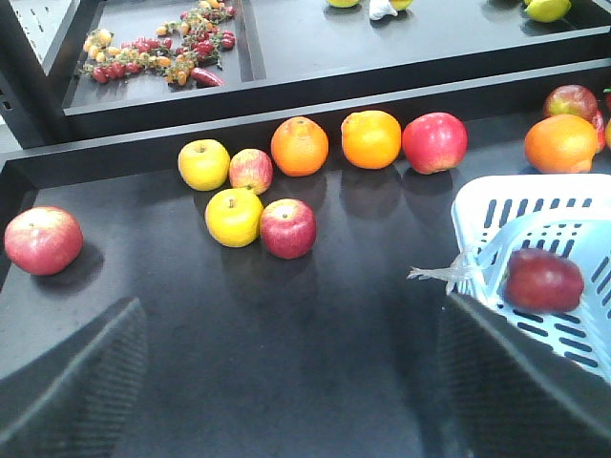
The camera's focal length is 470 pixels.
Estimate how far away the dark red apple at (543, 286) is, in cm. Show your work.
Actual size ≈ 6.6 cm
Opposite edges: (541, 312), (548, 252)
Apparent size = √((548 - 541)² + (312 - 252)²) = 60 px
Depth = focal length × actual size / apparent size = 470 × 6.6 / 60 = 51.7 cm
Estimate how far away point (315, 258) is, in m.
0.641
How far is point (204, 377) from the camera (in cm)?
53.2
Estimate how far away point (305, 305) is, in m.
0.588
